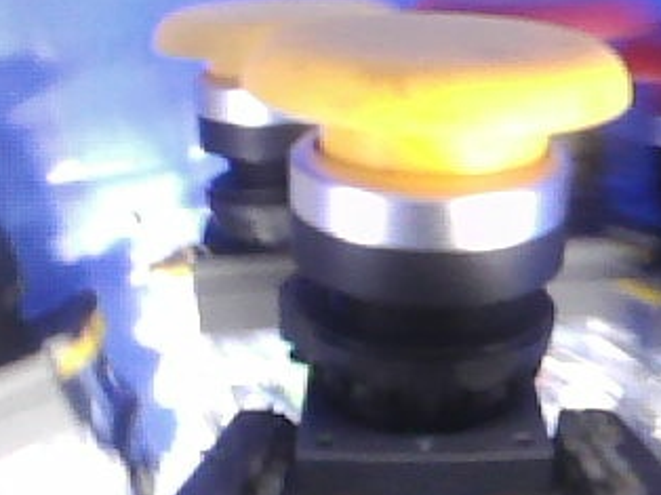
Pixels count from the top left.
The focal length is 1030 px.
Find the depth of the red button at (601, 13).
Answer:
about 158 mm
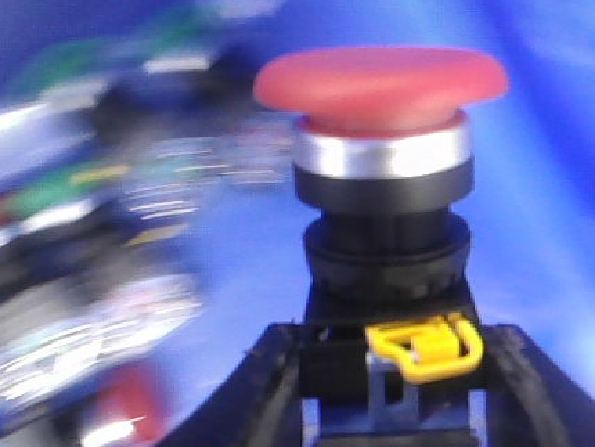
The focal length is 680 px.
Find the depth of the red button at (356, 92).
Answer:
about 97 mm
